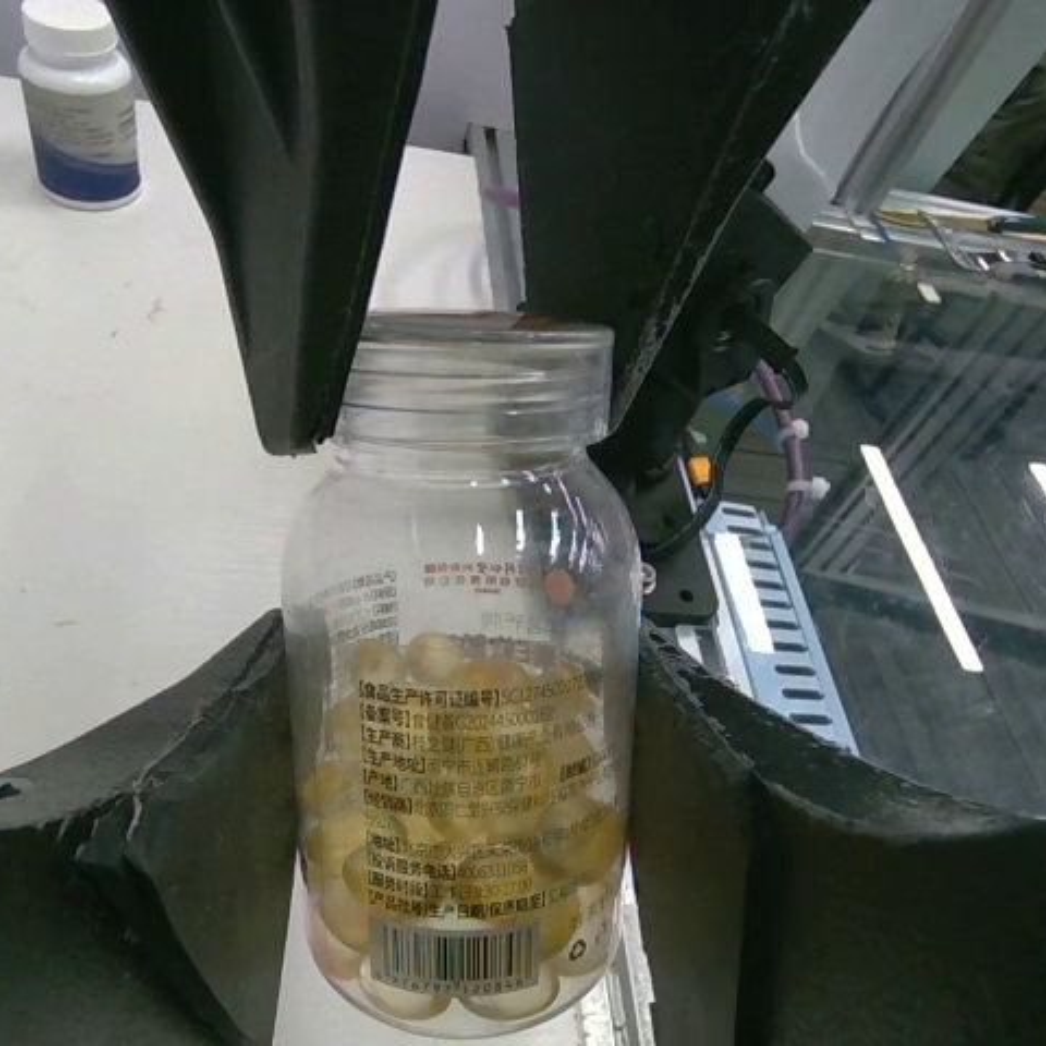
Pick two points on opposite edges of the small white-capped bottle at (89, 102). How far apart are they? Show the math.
True size ≈ 4.8 cm
Edge pixels: (28, 108), (132, 99)
Size in pixels = √((132 - 28)² + (108 - 99)²) = 104 px
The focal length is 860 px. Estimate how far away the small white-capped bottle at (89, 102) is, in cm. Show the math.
Distance from the camera = focal length · true size / size in pixels = 860 · 4.8 / 104 = 39.7 cm
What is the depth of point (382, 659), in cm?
10.2
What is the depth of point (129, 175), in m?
0.44
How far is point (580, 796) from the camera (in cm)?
10.9
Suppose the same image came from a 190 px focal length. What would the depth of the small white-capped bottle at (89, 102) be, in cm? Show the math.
Distance from the camera = focal length · true size / size in pixels = 190 · 4.8 / 104 = 8.8 cm
